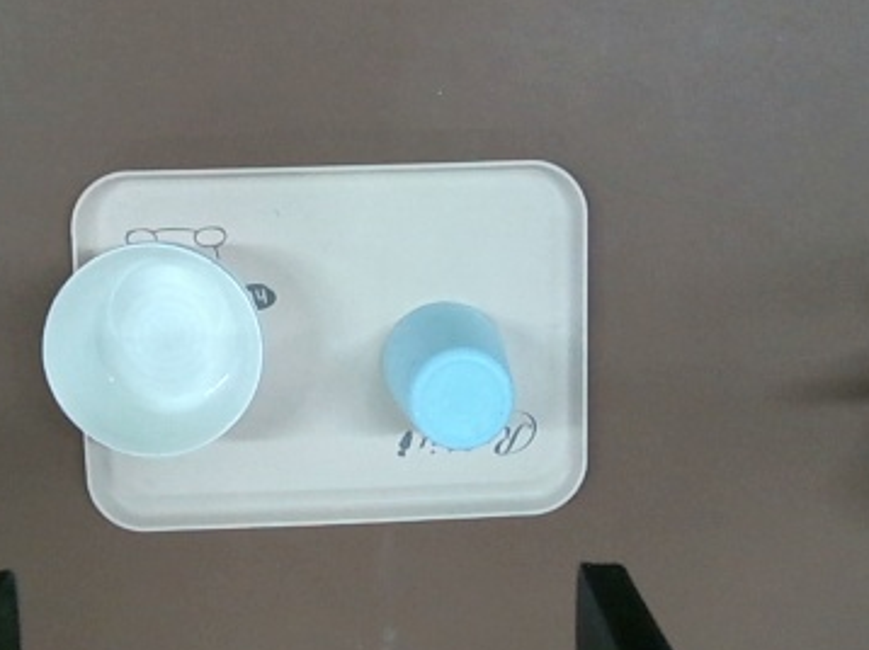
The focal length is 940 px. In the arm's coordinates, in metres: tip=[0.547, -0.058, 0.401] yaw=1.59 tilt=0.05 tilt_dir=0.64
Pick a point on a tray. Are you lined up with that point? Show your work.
Tray: at (341, 248)
Spot straight below the gripper: (326, 246)
Offset right in the image: about 0.009 m
Offset up in the image: about -0.001 m
Image right, in the arm's axes = (cos(yaw), sin(yaw)) = (cos(1.59), sin(1.59)) = (-0.019, 1.000)
Image up, in the arm's axes = (-sin(yaw), cos(yaw)) = (-1.000, -0.019)
Move = offset right * image right + offset up * image up = 0.009 * (-0.019, 1.000) + (-0.001) * (-1.000, -0.019) = (0.001, 0.009) m
New position = tip + move = (0.547, -0.058) + (0.001, 0.009) = (0.548, -0.049) m
Distance to move = sqrt(0.001^2 + 0.009^2) = 0.009 m
Lined up (within 0.02 m)? 0.009 < 0.02, so yes
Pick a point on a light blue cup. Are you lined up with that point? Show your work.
Light blue cup: at (442, 357)
Spot straight below the gripper: (326, 246)
Offset right in the image: about 0.059 m
Offset up in the image: about -0.047 m
Image right, in the arm's axes = (cos(yaw), sin(yaw)) = (cos(1.59), sin(1.59)) = (-0.019, 1.000)
Image up, in the arm's axes = (-sin(yaw), cos(yaw)) = (-1.000, -0.019)
Move = offset right * image right + offset up * image up = 0.059 * (-0.019, 1.000) + (-0.047) * (-1.000, -0.019) = (0.046, 0.060) m
New position = tip + move = (0.547, -0.058) + (0.046, 0.060) = (0.593, 0.002) m
Distance to move = sqrt(0.046^2 + 0.060^2) = 0.076 m
Lined up (within 0.02 m)? 0.076 >= 0.02, so no
